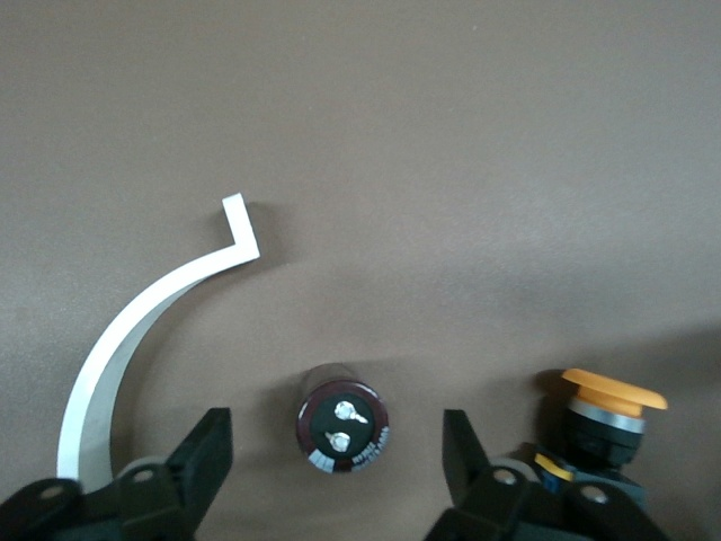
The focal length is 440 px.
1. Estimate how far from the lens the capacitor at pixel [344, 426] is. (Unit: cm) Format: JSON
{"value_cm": 13.2}
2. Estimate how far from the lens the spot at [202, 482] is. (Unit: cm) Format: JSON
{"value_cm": 12.8}
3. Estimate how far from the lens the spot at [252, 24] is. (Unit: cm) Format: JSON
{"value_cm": 19.3}
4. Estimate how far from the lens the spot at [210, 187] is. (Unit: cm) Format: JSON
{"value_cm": 18.3}
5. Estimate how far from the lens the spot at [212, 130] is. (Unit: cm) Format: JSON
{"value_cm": 18.6}
